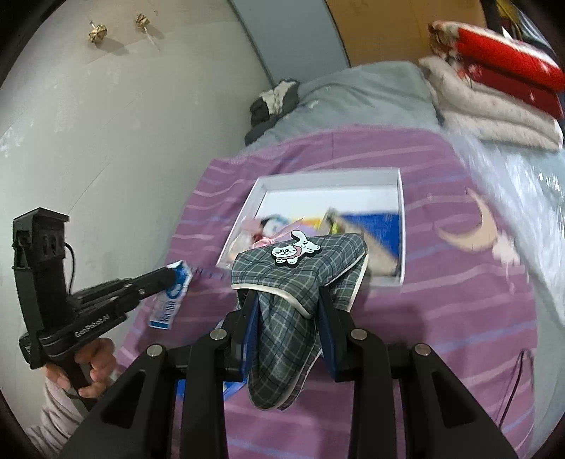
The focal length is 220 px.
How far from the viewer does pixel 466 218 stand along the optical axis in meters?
0.230

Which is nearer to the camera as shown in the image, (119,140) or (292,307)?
(292,307)

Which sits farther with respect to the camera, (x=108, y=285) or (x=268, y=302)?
(x=108, y=285)

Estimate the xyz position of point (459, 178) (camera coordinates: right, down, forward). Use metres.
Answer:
(0.284, -0.097, 0.264)

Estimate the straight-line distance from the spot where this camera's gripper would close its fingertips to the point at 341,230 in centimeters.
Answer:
15.5

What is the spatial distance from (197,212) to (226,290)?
0.704 feet

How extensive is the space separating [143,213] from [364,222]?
1.742 ft

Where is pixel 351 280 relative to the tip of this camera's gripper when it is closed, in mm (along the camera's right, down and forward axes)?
(42, -8, 10)

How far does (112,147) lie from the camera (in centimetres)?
37.5

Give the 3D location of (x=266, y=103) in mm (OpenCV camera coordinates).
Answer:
(-92, -574, 804)

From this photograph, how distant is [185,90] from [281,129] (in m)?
0.362

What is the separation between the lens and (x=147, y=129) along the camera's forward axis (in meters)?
0.456

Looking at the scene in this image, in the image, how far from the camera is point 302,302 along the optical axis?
0.104 metres

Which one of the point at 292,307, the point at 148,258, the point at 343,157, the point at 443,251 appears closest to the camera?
the point at 292,307

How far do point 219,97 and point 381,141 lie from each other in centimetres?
64.5

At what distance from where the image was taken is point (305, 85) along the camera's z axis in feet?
2.633

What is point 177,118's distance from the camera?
21.28 inches

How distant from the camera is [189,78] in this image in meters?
0.538

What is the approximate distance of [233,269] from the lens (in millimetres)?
128

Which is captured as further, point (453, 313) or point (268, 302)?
point (453, 313)

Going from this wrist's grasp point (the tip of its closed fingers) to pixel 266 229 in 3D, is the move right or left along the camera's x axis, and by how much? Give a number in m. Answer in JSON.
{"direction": "left", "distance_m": 0.030}

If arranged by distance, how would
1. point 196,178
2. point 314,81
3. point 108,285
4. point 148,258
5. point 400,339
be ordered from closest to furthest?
point 108,285 → point 400,339 → point 148,258 → point 196,178 → point 314,81

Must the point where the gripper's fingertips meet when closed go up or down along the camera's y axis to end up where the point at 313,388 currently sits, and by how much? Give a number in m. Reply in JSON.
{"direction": "down", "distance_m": 0.125}

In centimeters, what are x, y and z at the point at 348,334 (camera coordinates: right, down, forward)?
(2.4, 3.9, 7.8)

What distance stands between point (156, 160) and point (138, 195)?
0.112 meters

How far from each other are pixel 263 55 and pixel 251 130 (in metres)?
0.499

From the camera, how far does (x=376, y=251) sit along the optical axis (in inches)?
9.16
